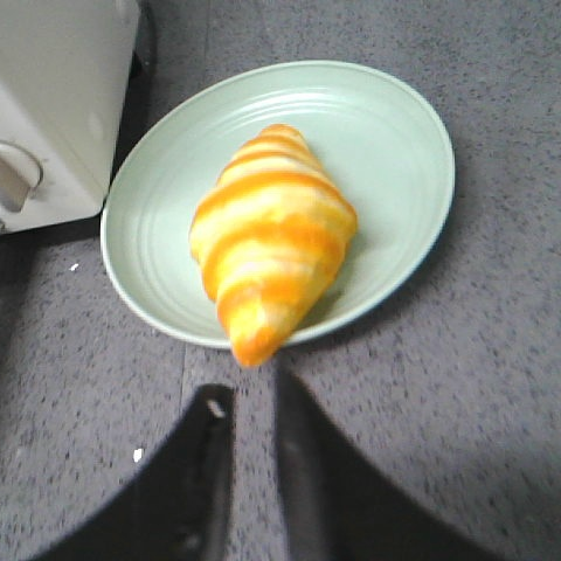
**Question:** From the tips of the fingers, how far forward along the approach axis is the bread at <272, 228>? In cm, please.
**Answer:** 14.6 cm from the fingertips.

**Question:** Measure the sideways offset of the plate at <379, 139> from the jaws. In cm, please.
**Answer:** Roughly 7.6 cm right.

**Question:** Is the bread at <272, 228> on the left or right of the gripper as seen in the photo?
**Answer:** Right for the bread at <272, 228>.

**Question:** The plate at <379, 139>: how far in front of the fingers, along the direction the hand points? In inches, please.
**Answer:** Looks like 9.4 in.

